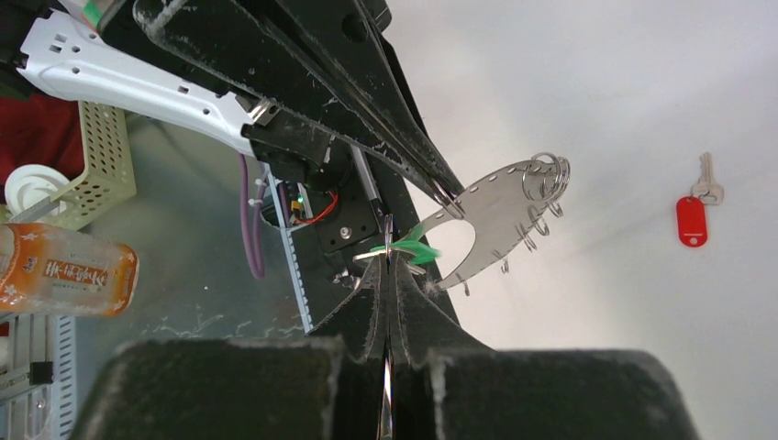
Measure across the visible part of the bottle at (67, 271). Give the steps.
Actual size: about 9.6 cm
Endpoints: (66, 314), (69, 231)
Size in pixels = sqrt((69 - 66)^2 + (314 - 231)^2) = 83 px
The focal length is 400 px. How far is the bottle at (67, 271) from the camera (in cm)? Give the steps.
Distance = focal length * actual size / size in pixels = 400 * 9.6 / 83 = 46.3 cm
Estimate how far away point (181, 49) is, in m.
0.102
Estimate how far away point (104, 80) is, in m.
0.331
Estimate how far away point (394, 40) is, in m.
0.530
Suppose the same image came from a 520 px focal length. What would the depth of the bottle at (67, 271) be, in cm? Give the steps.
Distance = focal length * actual size / size in pixels = 520 * 9.6 / 83 = 60.1 cm
